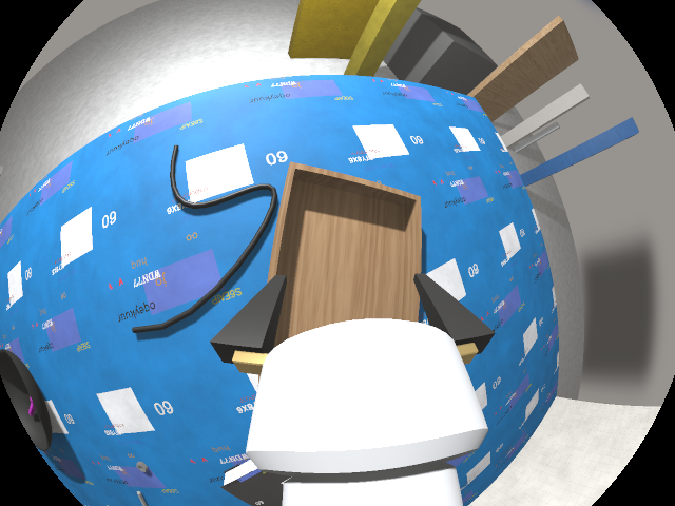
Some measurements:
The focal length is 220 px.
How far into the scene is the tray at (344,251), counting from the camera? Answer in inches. about 8.5 inches
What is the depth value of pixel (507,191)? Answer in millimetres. about 346 millimetres
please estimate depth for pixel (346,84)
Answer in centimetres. about 26.8 centimetres
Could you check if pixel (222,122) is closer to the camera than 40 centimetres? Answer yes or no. yes
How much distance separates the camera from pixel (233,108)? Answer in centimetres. about 21.1 centimetres
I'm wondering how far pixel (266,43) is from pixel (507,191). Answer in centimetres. about 181.8 centimetres
